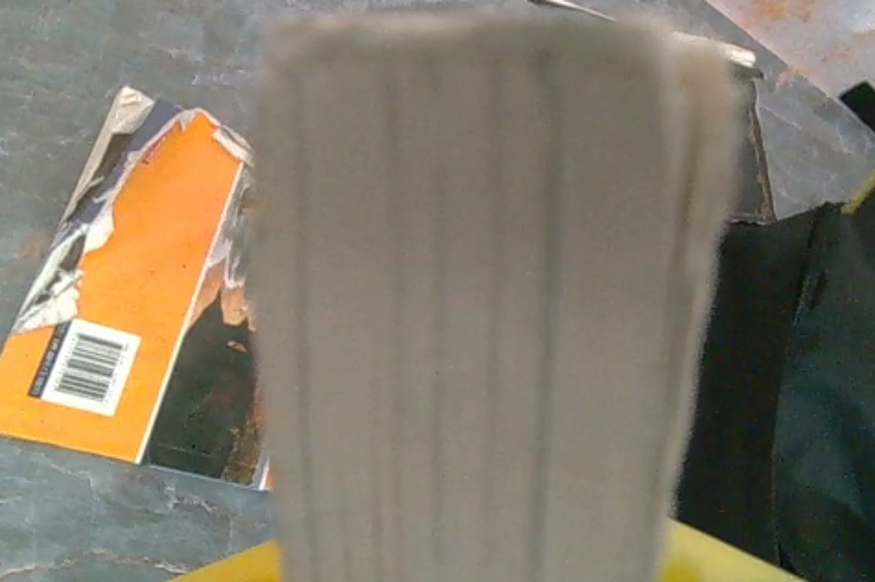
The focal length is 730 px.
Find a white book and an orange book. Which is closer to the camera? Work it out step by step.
White book: pixel (494, 190), depth ≈ 4.5 cm
Orange book: pixel (126, 361), depth ≈ 31.0 cm
Compare the depths: 4.5 < 31.0
Answer: white book
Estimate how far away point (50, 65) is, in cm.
34.6
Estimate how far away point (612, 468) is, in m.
0.048
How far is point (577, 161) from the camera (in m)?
0.044
